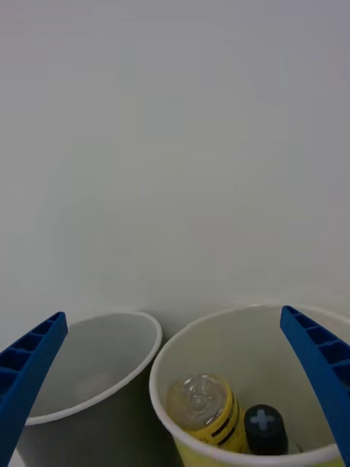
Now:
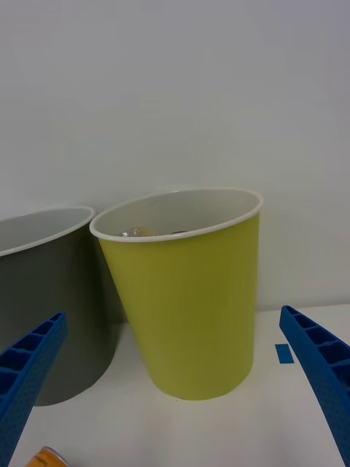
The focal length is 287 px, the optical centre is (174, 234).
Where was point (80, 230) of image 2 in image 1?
[146, 371]
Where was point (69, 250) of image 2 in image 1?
[132, 399]
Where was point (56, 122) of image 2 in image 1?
[127, 228]
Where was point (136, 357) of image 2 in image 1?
out of view
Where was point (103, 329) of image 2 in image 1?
out of view
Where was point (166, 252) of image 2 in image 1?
out of view
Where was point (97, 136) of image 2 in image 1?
[169, 243]
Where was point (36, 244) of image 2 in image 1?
[93, 404]
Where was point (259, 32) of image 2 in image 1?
out of view
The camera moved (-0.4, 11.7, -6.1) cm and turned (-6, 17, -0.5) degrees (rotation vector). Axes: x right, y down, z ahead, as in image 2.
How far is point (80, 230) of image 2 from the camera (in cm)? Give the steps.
Same point in image 1: (146, 371)
Lens distortion: small
Without the rotation = (146, 371) rotated by (6, -17, 0.5) degrees = (57, 344)
Shift in y = 344 - 230 = 114 px
Pixels from centre = 344 - 234 = 110 px
Depth = (focal length × move down - pixels from centre × move ahead) / shift = (287 × 11.7 - 110 × (-6.1)) / 114 = (3357.9 - (-671)) / 114 = 4028.9 / 114 = 35.3 cm
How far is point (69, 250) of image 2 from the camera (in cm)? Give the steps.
Same point in image 1: (132, 399)
Lens distortion: small
Without the rotation = (132, 399) rotated by (6, -17, 0.5) degrees = (42, 373)
Shift in y = 373 - 250 = 123 px
Pixels from centre = 373 - 234 = 139 px
Depth = (focal length × move down - pixels from centre × move ahead) / shift = (287 × 11.7 - 139 × (-6.1)) / 123 = (3357.9 - (-847.9)) / 123 = 4205.8 / 123 = 34.2 cm
